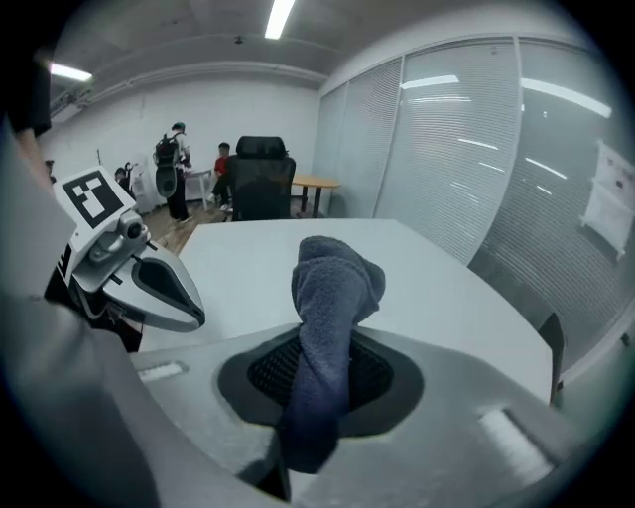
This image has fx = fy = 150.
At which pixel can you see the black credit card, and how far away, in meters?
I don't see the black credit card anywhere in the frame.
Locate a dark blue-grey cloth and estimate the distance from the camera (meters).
<332, 293>, 0.09 metres
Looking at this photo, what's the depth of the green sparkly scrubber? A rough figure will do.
This image doesn't seem to have a green sparkly scrubber in it.
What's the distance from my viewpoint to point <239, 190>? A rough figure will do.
The z-distance from the camera to point <239, 190> is 1.00 metres.
